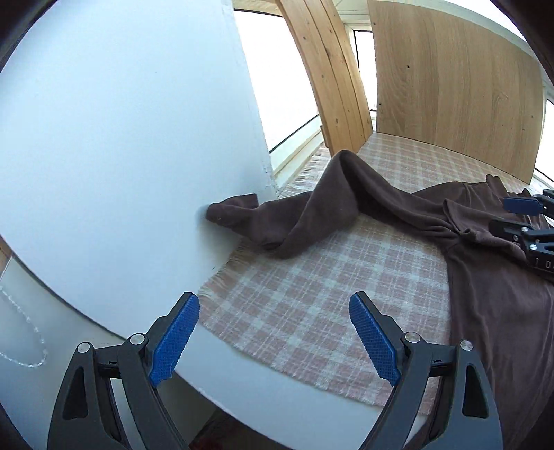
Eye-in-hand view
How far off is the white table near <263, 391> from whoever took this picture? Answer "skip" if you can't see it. 168 millimeters.
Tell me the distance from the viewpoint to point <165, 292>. 206 millimeters.
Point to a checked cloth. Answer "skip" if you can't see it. <312, 298>
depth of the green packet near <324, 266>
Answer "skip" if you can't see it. skip
